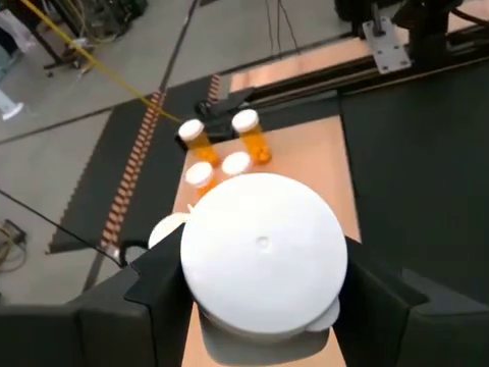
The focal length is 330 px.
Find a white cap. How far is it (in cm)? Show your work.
Position in the image: (263, 253)
Edge pixels: (181, 254), (346, 254)
Apparent size = 346 - 181 = 165 px
True size ≈ 3.8 cm
Depth = focal length * true size / apparent size = 330 * 3.8 / 165 = 7.6 cm
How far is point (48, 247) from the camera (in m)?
2.082
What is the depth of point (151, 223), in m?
1.817
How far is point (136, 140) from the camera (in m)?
2.407
